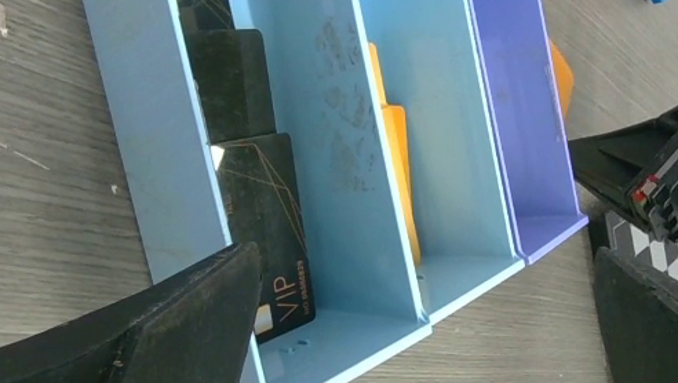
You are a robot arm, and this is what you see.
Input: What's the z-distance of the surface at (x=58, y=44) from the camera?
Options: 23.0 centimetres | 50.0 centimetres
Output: 23.0 centimetres
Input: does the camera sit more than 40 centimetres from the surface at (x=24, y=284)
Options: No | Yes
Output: No
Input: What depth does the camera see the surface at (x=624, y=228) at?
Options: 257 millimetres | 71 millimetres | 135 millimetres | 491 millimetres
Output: 491 millimetres
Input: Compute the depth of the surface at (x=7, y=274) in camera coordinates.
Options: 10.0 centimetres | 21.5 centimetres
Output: 21.5 centimetres
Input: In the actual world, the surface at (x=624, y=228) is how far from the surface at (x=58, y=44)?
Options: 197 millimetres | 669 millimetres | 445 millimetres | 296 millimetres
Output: 445 millimetres
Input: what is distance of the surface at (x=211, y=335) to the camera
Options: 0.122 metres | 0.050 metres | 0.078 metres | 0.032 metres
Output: 0.122 metres
